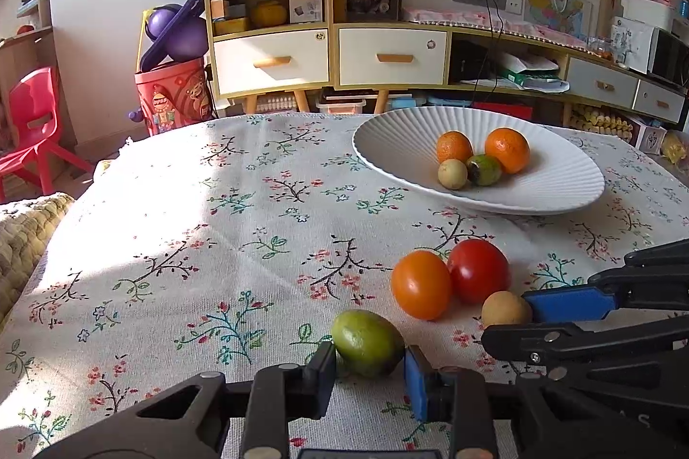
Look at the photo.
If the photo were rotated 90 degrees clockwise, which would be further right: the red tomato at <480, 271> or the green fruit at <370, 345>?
the red tomato
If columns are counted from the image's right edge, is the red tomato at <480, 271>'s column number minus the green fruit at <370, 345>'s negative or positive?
negative
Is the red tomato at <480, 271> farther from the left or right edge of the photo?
left
